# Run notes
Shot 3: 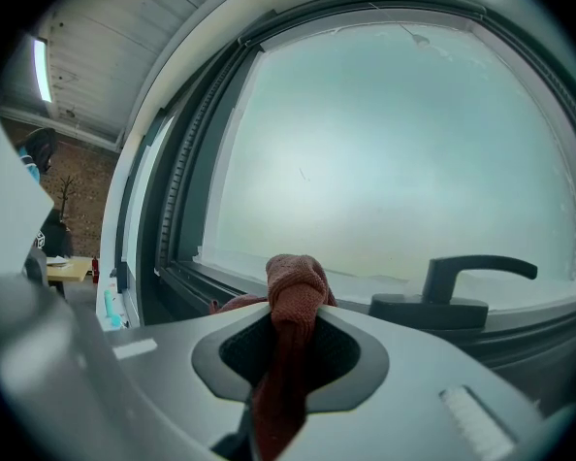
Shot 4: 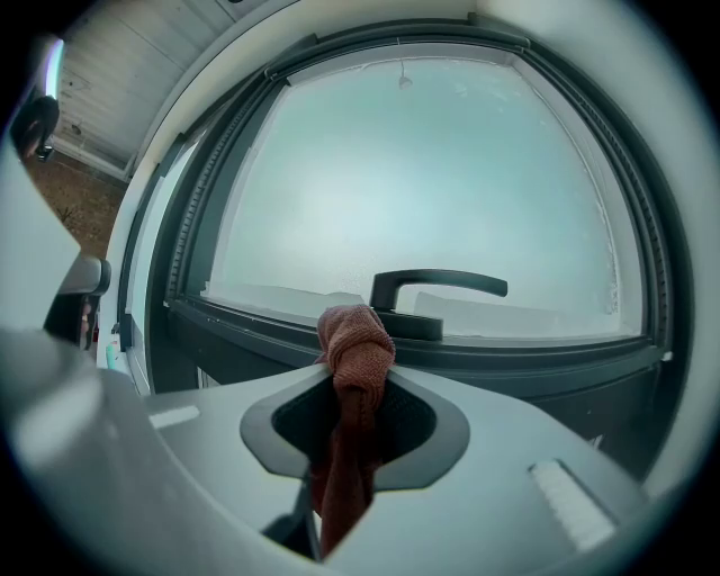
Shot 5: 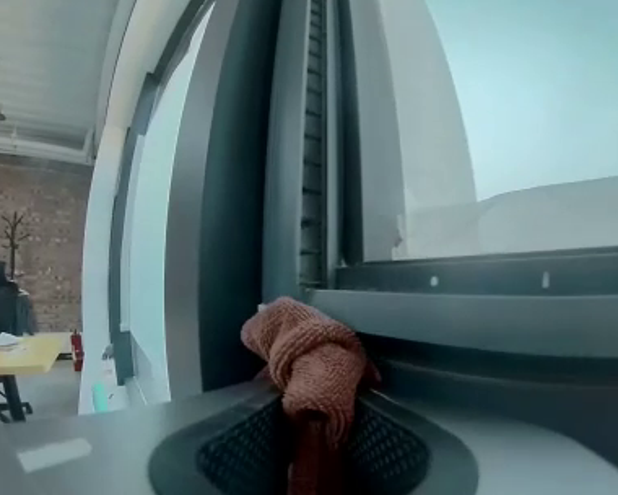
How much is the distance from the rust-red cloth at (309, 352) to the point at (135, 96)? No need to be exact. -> Around 254 cm
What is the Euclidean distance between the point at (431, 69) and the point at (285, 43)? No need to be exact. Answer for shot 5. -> Around 11 cm
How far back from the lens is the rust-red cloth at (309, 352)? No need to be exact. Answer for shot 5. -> Around 9 cm
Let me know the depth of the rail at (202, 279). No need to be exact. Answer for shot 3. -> Around 18 cm
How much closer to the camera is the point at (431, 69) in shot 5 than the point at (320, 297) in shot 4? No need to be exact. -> 7 cm
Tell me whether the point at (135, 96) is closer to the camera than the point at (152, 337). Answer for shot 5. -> No
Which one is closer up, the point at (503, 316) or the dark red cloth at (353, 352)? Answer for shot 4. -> The dark red cloth at (353, 352)
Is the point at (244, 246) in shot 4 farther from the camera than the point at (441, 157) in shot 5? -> Yes
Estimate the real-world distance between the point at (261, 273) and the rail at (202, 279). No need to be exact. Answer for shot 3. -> Around 9 cm
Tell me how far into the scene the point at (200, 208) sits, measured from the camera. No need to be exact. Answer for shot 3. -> Around 29 cm
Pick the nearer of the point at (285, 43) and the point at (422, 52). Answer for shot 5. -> The point at (285, 43)
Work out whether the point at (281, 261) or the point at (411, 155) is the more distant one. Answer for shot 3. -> The point at (411, 155)
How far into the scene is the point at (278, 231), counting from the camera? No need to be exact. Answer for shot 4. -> Around 26 cm
